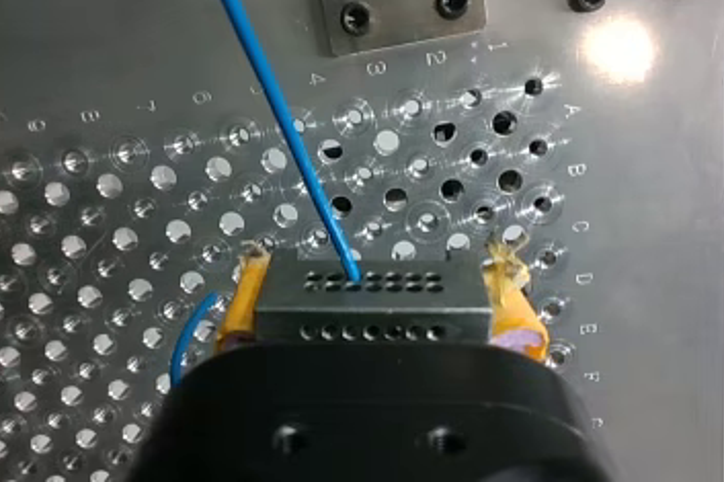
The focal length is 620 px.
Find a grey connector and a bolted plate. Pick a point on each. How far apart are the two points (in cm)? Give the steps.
Grey connector: at (370, 296), depth ≈ 10.8 cm
Bolted plate: at (400, 15), depth ≈ 20.3 cm
Offset across the image ≈ 8.6 cm
Depth offset = 20.3 - 10.8 = 9.5 cm
Straight-line distance = sqrt(offset across the image^2 + depth offset^2) = sqrt(8.6^2 + 9.5^2) = 12.8 cm
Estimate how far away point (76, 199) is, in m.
0.23
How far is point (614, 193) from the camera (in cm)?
23.3
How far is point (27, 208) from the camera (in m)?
0.23
